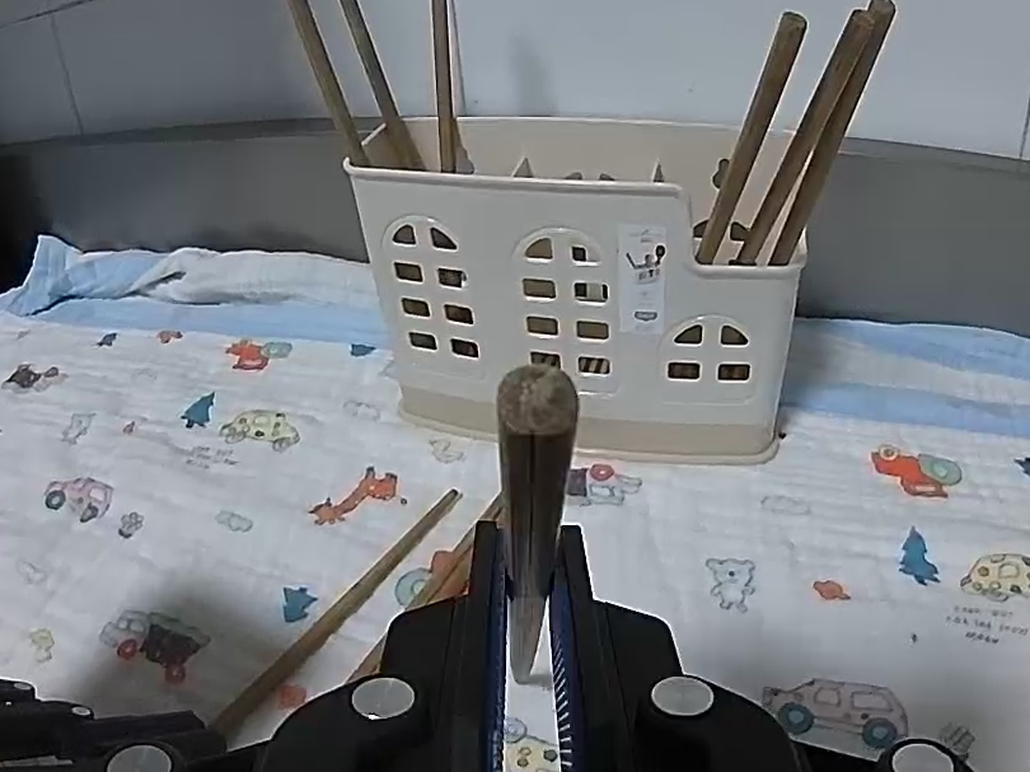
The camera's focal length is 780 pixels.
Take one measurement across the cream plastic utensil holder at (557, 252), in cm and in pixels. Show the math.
Physical span: about 18.8 cm
Edge pixels: (374, 272), (795, 299)
Span in pixels = sqrt((795 - 374)^2 + (299 - 272)^2) = 422 px
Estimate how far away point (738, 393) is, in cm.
34.1
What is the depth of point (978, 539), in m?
0.301
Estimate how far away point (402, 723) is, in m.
0.075
